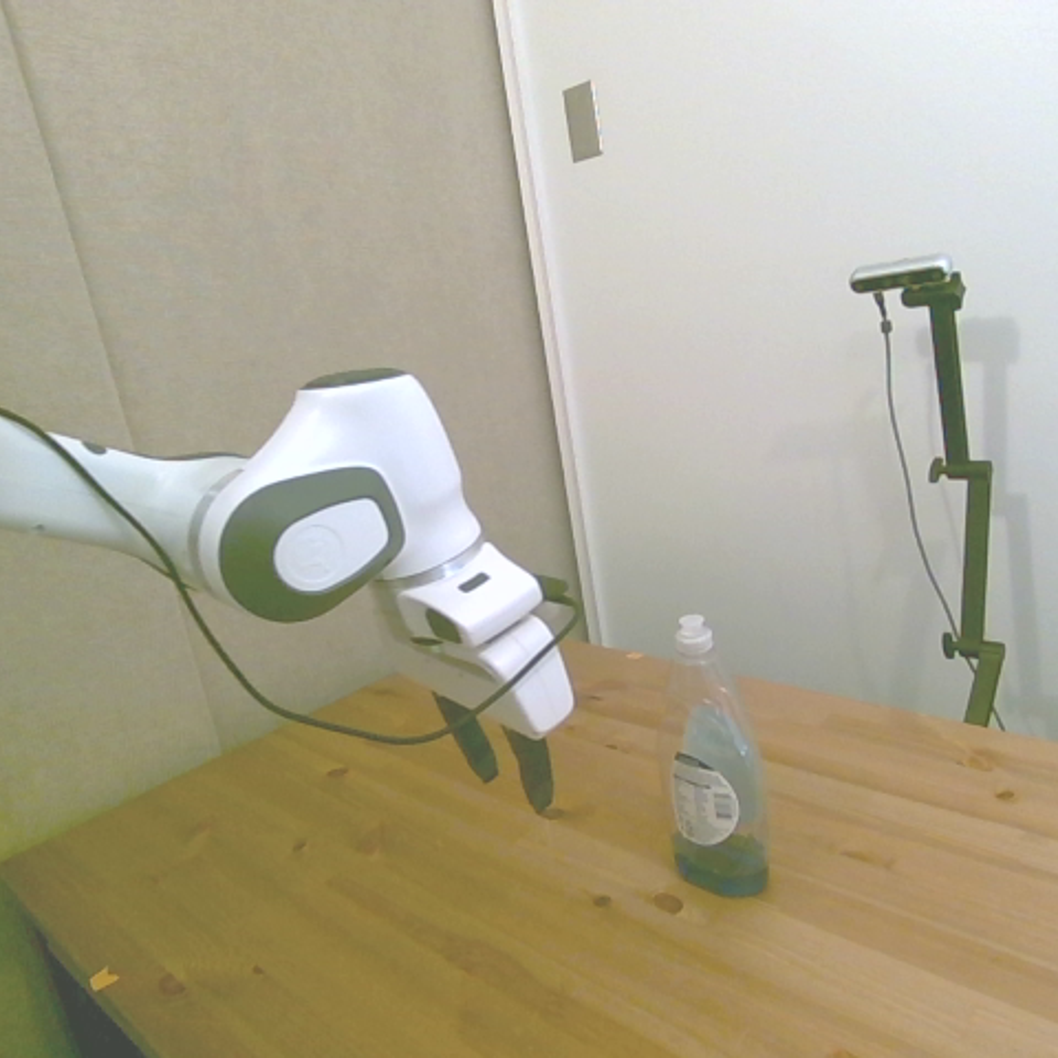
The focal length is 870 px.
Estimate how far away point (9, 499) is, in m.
0.493
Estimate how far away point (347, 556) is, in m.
0.517
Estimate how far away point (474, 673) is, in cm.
60.7
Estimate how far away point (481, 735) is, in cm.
71.5
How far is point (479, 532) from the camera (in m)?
0.607
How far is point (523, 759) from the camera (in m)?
0.635
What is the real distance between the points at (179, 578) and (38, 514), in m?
0.089
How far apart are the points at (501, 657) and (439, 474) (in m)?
0.125
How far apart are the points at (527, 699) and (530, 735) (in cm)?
7.0
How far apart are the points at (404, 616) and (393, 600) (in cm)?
1.3
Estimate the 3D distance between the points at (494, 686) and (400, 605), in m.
0.084
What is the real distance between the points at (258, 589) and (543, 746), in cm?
24.4
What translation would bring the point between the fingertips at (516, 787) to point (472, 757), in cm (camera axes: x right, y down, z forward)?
-3.7, -2.2, 1.2
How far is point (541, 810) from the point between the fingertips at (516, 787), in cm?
4.5
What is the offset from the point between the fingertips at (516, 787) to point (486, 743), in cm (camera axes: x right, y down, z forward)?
-2.8, -3.1, 1.9
